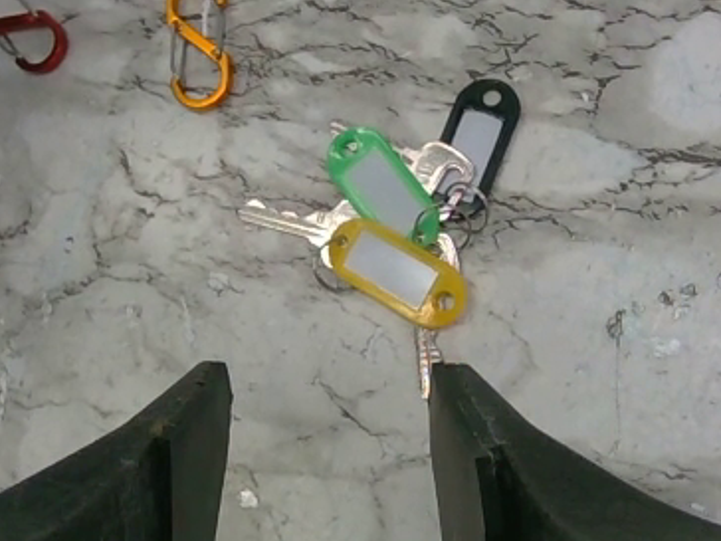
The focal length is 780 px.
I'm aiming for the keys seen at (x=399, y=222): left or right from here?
right
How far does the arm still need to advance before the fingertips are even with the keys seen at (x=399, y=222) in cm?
9.5 centimetres
